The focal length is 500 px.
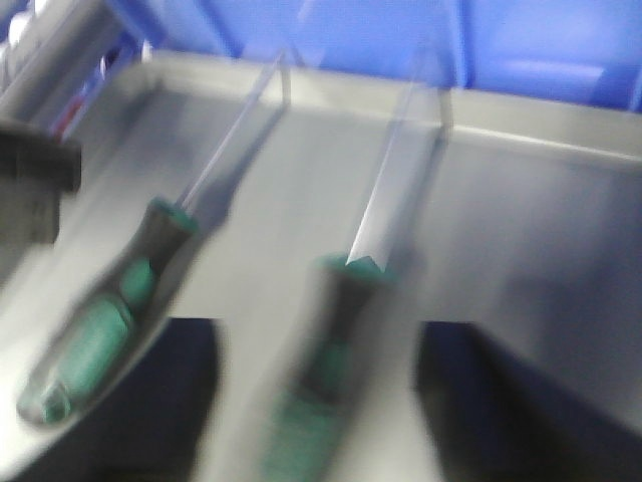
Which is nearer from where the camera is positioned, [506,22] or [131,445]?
[131,445]

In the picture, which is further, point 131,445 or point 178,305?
point 178,305

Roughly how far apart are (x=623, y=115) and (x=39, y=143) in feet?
0.791

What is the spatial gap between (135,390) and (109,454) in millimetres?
17

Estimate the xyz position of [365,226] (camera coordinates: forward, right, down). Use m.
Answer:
(0.229, 0.020, 0.001)

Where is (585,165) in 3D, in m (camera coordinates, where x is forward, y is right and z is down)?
(0.206, 0.109, -0.024)

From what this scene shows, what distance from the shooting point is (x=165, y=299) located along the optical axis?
250mm

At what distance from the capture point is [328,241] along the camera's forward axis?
23.2 centimetres

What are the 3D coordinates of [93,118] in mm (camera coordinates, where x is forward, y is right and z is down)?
(313, -143, -66)

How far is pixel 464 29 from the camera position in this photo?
0.190 m

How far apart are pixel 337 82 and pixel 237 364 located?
0.146 m

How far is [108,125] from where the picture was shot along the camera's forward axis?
318 millimetres

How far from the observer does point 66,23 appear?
1.121ft

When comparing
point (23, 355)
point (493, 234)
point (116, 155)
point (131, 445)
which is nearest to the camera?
point (131, 445)

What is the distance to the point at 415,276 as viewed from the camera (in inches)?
8.28

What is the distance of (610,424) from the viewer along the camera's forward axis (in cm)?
7.4

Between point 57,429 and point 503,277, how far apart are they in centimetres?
21.6

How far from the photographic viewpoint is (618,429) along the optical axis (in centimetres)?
7.3

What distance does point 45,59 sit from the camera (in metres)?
0.341

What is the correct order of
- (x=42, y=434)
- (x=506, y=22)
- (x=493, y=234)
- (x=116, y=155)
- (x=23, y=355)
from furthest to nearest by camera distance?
(x=116, y=155) → (x=23, y=355) → (x=42, y=434) → (x=493, y=234) → (x=506, y=22)

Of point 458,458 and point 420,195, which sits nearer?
point 458,458

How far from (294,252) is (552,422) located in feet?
0.560

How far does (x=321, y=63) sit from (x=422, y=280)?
0.121 m
